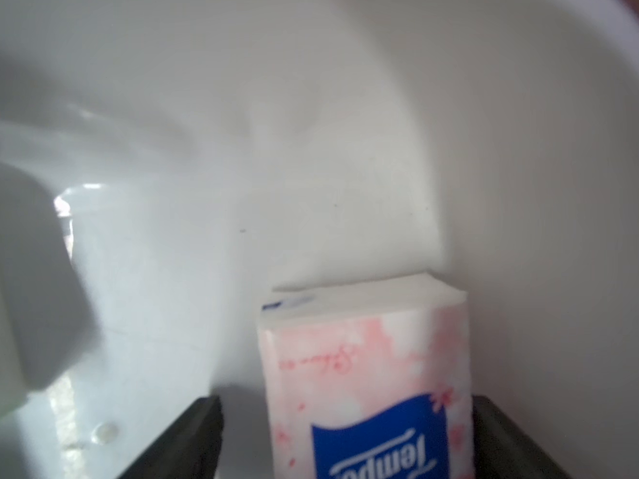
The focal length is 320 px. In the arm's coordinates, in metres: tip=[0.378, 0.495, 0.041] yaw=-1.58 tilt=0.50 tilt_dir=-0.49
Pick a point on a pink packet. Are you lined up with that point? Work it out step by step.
Pink packet: pixel (363, 348)
Going straight down, the gripper lands at: (343, 419)
Offset right in the picture ≈ -0.001 m
Offset up in the picture ≈ 0.026 m
Picture right, in the arm's axes = (cos(yaw), sin(yaw)) = (cos(-1.58), sin(-1.58)) = (-0.009, -1.000)
Picture up, in the arm's axes = (-sin(yaw), cos(yaw)) = (1.000, -0.009)
Move = offset right · picture right + offset up · picture up = -0.001 · (-0.009, -1.000) + 0.026 · (1.000, -0.009) = (0.026, 0.001) m
New position = tip + move = (0.378, 0.495) + (0.026, 0.001) = (0.404, 0.496) m
Distance to move = √(0.026² + 0.001²) = 0.026 m
Lined up (within 0.02 m)? 0.026 ≥ 0.02, so no
